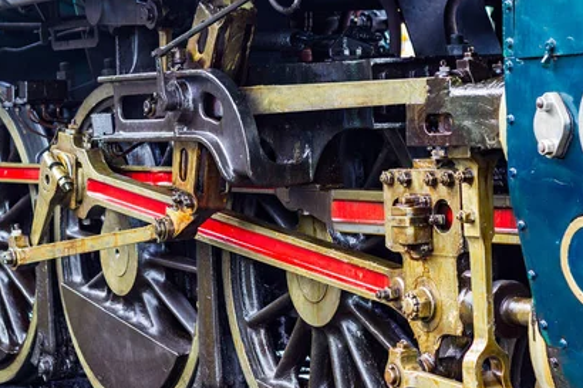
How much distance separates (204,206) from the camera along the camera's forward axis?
14.5ft

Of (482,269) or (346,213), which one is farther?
(346,213)

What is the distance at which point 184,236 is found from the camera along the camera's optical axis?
14.7 feet

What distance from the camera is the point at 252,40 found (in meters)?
4.52

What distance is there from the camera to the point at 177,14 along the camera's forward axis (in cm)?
479

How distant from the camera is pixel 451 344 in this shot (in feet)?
11.9

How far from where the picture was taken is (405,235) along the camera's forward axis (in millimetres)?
3557

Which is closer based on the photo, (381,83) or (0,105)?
(381,83)

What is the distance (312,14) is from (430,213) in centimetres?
169

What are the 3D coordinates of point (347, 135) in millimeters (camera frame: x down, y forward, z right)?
(-203, 4462, 195)

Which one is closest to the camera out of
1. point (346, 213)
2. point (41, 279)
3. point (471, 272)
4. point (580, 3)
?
point (580, 3)

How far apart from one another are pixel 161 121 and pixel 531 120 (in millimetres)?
1870

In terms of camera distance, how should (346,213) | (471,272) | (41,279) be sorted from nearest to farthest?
(471,272) → (346,213) → (41,279)

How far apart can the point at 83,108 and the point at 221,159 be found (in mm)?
1392

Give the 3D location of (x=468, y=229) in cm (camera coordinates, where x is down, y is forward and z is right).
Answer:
(9, 340, 47)

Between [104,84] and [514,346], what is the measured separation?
220 cm

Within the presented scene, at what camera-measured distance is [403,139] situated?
4155 mm

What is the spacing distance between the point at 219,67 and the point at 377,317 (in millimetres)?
1009

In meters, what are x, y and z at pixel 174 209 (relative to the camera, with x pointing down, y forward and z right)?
(0.05, 4.41, -0.41)

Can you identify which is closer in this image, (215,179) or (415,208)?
(415,208)

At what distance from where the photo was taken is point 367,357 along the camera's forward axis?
14.1ft

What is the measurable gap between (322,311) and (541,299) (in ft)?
4.37

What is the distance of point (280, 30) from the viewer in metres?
4.68
